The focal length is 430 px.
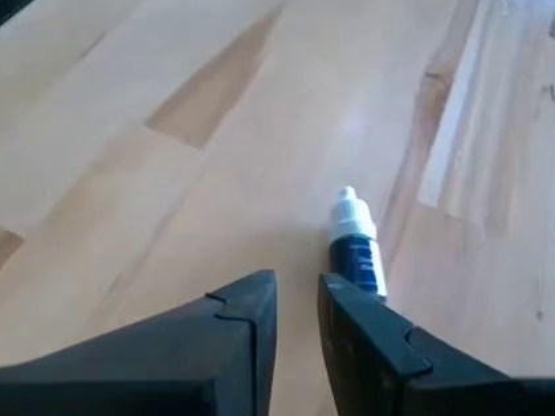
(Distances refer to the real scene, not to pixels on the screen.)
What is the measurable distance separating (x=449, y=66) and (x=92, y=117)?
187 mm

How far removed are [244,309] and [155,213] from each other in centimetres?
10.1

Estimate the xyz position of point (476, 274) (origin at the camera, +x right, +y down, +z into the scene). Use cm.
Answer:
(7.8, 2.6, 17.2)

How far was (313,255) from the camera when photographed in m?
0.17

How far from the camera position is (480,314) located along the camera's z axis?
0.16 meters

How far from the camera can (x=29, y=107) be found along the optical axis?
0.19 metres

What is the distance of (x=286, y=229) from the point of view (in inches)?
6.83

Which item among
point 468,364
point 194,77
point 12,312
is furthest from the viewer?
point 194,77

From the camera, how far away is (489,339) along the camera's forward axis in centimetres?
15.8

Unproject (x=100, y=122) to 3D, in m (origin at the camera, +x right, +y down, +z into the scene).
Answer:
(-0.081, -0.039, 0.193)

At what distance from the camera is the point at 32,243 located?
6.26 inches

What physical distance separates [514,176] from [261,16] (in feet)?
0.52

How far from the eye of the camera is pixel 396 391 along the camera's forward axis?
0.193 feet

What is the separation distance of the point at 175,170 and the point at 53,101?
0.07m

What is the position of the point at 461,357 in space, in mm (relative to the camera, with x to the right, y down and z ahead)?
(28, 22, 65)

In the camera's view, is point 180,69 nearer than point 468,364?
No

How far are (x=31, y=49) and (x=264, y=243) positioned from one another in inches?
6.26

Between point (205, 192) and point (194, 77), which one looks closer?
point (205, 192)

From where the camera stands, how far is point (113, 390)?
0.03 meters

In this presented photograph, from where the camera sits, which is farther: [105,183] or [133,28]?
[133,28]

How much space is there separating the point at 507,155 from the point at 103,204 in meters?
0.18

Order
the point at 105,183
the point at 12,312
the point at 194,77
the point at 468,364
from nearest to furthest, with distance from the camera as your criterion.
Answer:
the point at 468,364, the point at 12,312, the point at 105,183, the point at 194,77

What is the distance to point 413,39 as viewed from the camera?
0.812 ft
